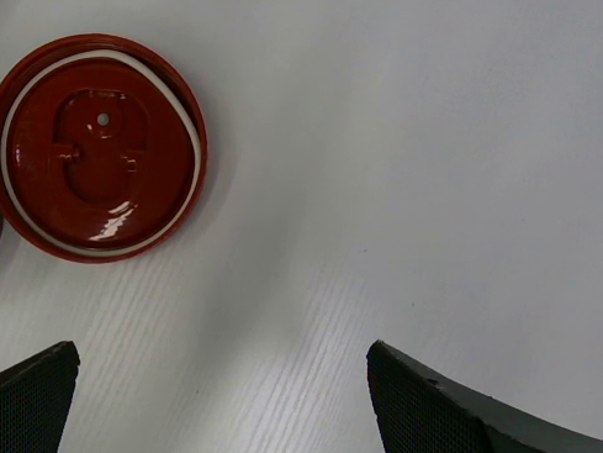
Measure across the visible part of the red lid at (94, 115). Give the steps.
Real size ≈ 11.7 cm
Edges: (94, 35), (94, 262)
Apparent size = 262 − 35 = 227 px
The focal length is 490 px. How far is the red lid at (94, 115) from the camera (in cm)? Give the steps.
Distance = focal length × real size ÷ apparent size = 490 × 11.7 ÷ 227 = 25.3 cm
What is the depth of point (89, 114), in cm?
25.4
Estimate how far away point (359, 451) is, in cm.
27.4
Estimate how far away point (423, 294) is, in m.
0.269
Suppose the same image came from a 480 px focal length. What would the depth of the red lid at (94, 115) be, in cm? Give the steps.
Distance = focal length × real size ÷ apparent size = 480 × 11.7 ÷ 227 = 24.7 cm
